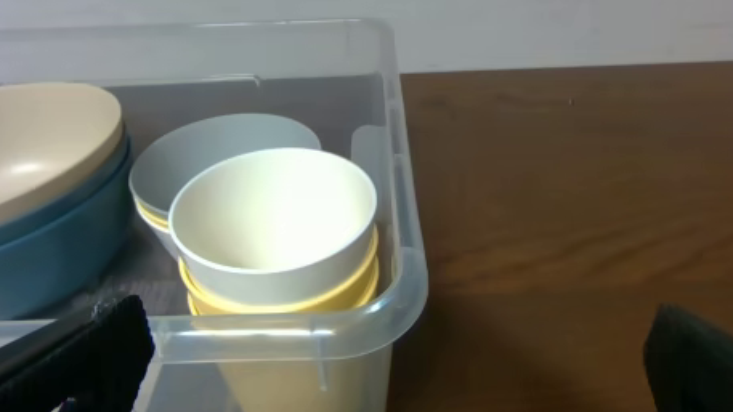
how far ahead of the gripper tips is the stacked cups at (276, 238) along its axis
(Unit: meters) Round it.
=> 0.12 m
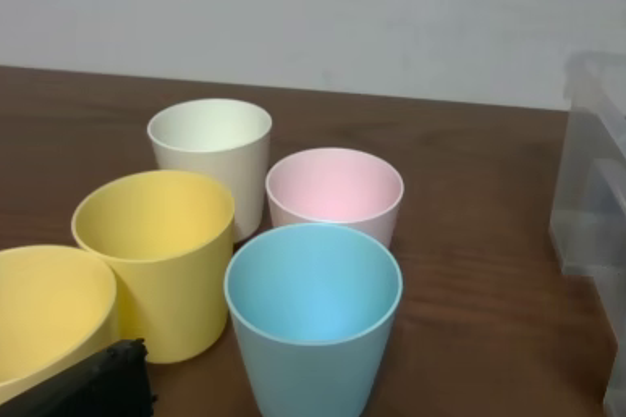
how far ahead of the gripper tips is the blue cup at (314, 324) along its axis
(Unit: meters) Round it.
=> 0.15 m
